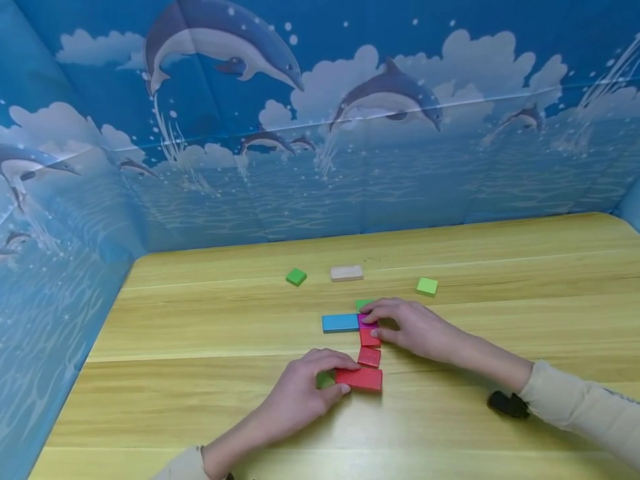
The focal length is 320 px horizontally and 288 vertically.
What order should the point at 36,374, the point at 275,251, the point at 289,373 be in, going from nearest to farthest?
the point at 289,373
the point at 36,374
the point at 275,251

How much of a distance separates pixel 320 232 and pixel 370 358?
0.300 meters

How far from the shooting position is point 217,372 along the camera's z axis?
0.506 metres

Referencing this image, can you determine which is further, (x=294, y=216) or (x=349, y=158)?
(x=294, y=216)

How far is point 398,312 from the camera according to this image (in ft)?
1.520

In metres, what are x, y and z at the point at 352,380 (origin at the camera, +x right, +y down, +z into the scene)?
(0.043, 0.211, 0.434)

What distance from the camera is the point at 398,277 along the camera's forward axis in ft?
1.957

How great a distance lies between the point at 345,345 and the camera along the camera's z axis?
0.507 metres

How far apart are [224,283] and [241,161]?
28.7cm

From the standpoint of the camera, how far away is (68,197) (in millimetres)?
518

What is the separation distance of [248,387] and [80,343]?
0.327m

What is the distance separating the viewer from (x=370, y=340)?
51.1cm

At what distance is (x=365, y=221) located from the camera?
25.98 inches

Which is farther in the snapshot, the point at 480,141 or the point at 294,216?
the point at 294,216

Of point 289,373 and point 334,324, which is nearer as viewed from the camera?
point 289,373

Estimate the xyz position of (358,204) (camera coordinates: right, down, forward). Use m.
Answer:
(0.072, -0.075, 0.613)

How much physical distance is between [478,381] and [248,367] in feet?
1.112

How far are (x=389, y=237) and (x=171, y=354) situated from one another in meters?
0.487

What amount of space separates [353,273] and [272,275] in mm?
163

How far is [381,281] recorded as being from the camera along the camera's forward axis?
0.597 m

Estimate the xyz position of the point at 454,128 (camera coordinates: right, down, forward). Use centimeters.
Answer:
(19.0, -17.6, 47.2)

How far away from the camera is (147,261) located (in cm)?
69.9

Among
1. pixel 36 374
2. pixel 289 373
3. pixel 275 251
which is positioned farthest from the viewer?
pixel 275 251
